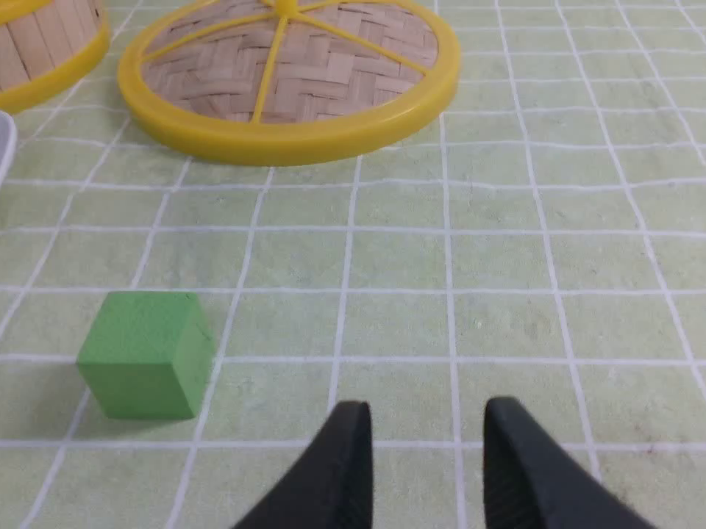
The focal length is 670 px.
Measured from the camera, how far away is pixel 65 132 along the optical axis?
1.369 ft

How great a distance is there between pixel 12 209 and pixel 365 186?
18.5 cm

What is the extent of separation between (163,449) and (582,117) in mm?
305

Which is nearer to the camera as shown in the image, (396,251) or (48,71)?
(396,251)

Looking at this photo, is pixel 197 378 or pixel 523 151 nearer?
pixel 197 378

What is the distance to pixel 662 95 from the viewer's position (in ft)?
1.379

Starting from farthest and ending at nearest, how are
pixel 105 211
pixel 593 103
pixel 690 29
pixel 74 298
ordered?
pixel 690 29 → pixel 593 103 → pixel 105 211 → pixel 74 298

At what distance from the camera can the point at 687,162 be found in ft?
1.203

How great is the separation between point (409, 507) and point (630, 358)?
0.113 metres

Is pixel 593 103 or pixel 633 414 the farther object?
pixel 593 103

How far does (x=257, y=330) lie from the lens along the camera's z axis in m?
0.292

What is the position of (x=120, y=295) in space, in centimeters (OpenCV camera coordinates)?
(-8.8, 1.2, 26.2)

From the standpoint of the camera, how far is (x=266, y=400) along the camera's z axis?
0.868 ft

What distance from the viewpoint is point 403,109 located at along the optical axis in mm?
390

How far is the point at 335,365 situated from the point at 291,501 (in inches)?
7.58

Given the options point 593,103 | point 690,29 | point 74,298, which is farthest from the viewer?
point 690,29

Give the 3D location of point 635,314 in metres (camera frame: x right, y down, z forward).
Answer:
(0.124, 0.022, 0.286)

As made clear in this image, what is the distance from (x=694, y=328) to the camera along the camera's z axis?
27.8 centimetres

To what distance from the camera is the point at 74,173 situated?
0.385m

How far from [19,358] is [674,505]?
0.261 metres

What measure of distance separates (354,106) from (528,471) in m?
0.324

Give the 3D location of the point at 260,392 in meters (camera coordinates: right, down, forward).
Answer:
(-0.036, 0.051, 0.267)

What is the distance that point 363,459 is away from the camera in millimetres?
99
